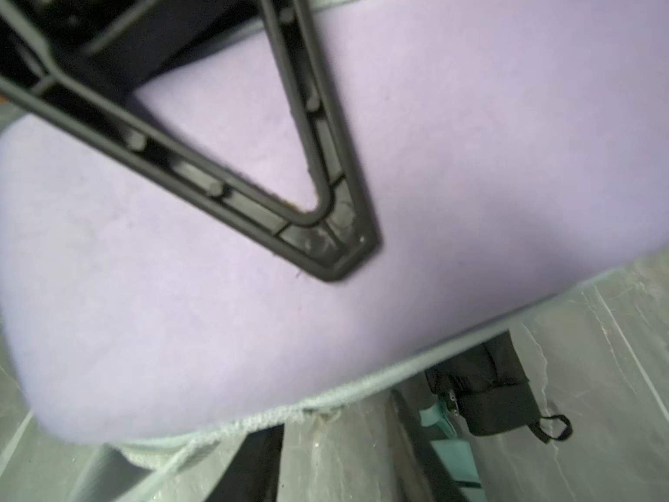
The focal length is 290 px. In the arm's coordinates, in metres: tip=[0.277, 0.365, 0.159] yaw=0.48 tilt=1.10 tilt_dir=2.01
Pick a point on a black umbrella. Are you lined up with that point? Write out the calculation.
Black umbrella: at (492, 394)
Going straight down, the gripper lands at: (309, 442)
Offset right in the image ~ 0.119 m
Offset up in the image ~ 0.025 m
Image right, in the arm's axes = (cos(yaw), sin(yaw)) = (cos(0.48), sin(0.48)) = (0.887, 0.462)
Image up, in the arm's axes = (-sin(yaw), cos(yaw)) = (-0.462, 0.887)
Move = offset right * image right + offset up * image up = 0.119 * (0.887, 0.462) + 0.025 * (-0.462, 0.887) = (0.094, 0.077) m
New position = tip + move = (0.277, 0.365) + (0.094, 0.077) = (0.371, 0.442) m
Length of the move = sqrt(0.094**2 + 0.077**2) = 0.122 m
Lined up (within 0.02 m)? 0.122 >= 0.02, so no
